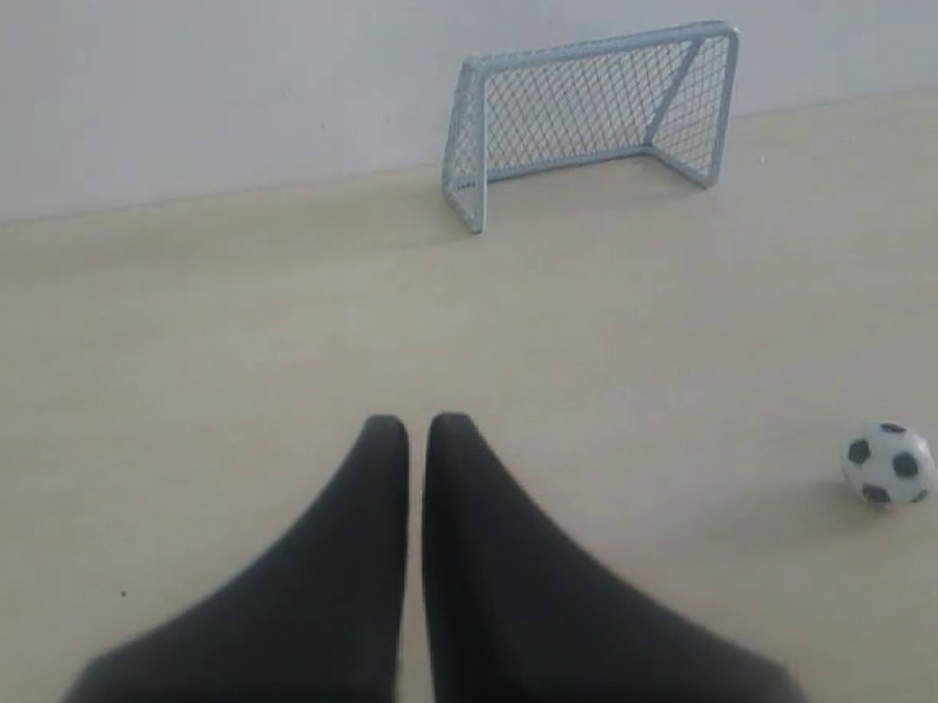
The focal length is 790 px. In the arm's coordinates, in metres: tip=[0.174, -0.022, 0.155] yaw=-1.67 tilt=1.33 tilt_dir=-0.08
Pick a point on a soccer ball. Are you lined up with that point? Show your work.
Soccer ball: at (887, 464)
Spot straight below the gripper: below the image
Gap right in the image ≈ 0.187 m
Gap up in the image ≈ 0.161 m
Image right, in the arm's axes = (cos(yaw), sin(yaw)) = (cos(-1.67), sin(-1.67)) = (-0.099, -0.995)
Image up, in the arm's axes = (-sin(yaw), cos(yaw)) = (0.995, -0.099)
Move = gap right × image right + gap up × image up = 0.187 × (-0.099, -0.995) + 0.161 × (0.995, -0.099) = (0.142, -0.202) m
Goal = tip + move = (0.174, -0.022) + (0.142, -0.202) = (0.316, -0.224) m
Distance to move = √(0.142² + (-0.202)²) = 0.247 m
Lined up (within 0.02 m)? 0.247 ≥ 0.02, so no
